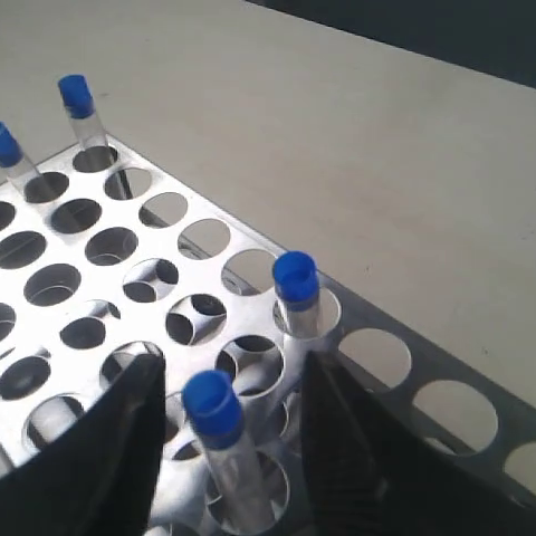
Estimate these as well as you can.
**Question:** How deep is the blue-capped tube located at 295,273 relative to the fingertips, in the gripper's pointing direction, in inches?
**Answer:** 1.3 inches

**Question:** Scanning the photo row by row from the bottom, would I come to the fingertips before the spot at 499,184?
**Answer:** yes

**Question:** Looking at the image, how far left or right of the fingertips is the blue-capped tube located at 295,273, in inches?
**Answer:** right 0.6 inches

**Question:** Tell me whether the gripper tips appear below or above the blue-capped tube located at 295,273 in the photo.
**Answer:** below

